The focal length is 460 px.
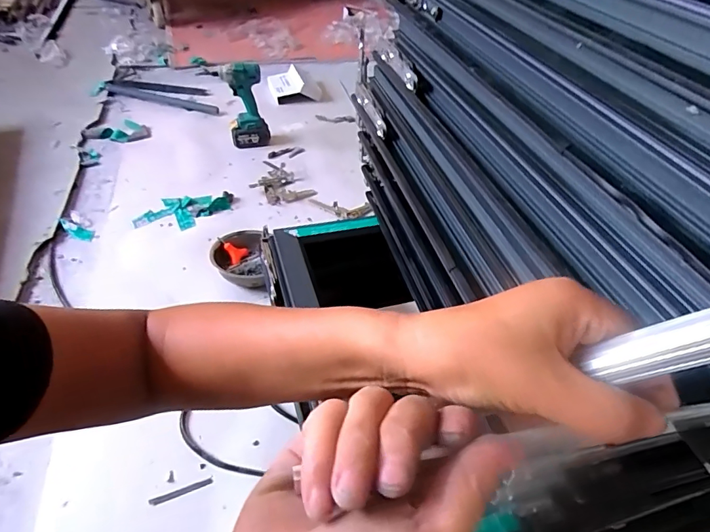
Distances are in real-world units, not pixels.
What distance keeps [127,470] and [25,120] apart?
5.577 ft

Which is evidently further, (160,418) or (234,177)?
(234,177)

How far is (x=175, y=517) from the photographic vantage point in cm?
71.0

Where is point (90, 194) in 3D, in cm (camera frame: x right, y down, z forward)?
(-75.2, -20.3, 130.2)

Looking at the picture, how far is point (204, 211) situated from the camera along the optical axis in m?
1.269

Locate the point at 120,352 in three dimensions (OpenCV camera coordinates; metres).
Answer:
(-0.168, 0.062, 0.328)

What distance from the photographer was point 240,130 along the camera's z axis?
1.502 m

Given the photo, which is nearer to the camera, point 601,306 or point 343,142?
point 601,306

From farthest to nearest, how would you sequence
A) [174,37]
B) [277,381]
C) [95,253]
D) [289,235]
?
[174,37], [95,253], [289,235], [277,381]

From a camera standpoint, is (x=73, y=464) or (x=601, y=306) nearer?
(x=601, y=306)

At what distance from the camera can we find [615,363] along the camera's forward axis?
0.646 feet

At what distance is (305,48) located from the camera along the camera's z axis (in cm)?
231.9

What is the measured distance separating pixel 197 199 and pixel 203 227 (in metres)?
0.122

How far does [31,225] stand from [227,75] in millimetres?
694

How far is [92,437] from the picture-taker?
0.774 meters

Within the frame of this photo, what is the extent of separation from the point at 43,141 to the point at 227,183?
64.9 cm

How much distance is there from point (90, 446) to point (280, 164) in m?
0.955

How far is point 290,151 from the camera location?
1.531m

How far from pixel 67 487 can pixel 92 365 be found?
583 millimetres

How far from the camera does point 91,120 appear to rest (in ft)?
5.396

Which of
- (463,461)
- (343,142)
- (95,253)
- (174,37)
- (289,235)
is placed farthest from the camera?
(174,37)

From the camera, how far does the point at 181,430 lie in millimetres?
794

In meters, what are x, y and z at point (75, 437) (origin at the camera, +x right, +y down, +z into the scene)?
(-0.475, 0.291, 0.777)
